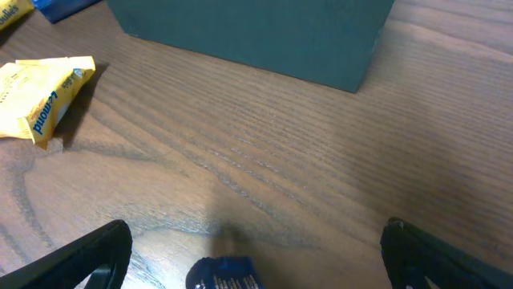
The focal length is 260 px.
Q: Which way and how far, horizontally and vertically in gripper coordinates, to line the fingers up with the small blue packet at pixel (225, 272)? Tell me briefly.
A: Shift 1.3 centimeters left and 3.2 centimeters down.
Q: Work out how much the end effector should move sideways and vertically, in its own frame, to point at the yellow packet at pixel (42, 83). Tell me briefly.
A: You'd move 14.5 centimeters left and 3.5 centimeters up.
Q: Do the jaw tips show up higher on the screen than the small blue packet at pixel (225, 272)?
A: Yep.
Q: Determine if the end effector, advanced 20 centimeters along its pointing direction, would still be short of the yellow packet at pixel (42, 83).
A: nope
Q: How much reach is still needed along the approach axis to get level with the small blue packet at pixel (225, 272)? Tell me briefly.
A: 1.2 centimeters from the fingertips.
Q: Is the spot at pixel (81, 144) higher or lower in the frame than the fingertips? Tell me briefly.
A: The spot at pixel (81, 144) is higher in the frame.
